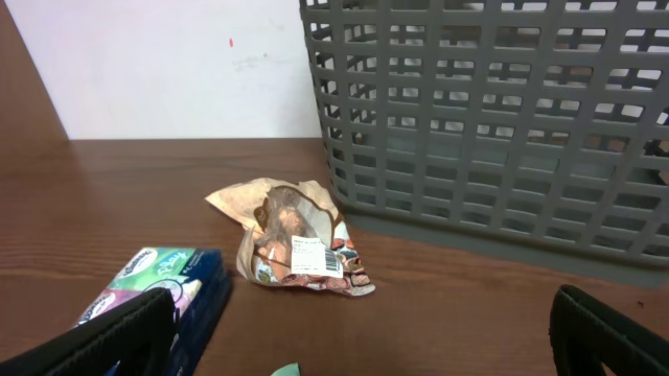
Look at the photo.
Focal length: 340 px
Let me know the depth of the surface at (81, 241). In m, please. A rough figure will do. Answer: 0.39 m
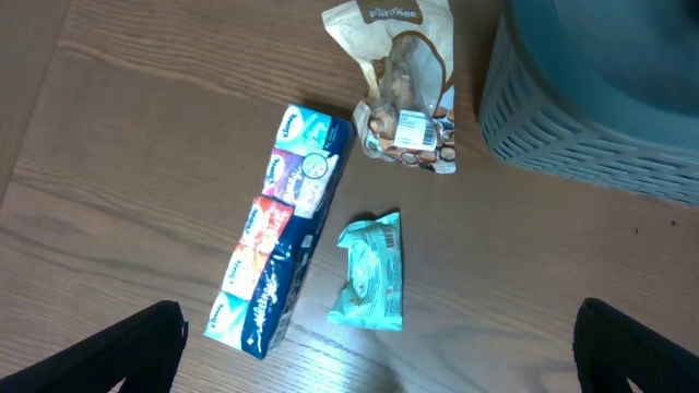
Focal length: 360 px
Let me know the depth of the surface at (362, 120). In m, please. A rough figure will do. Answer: 0.38 m
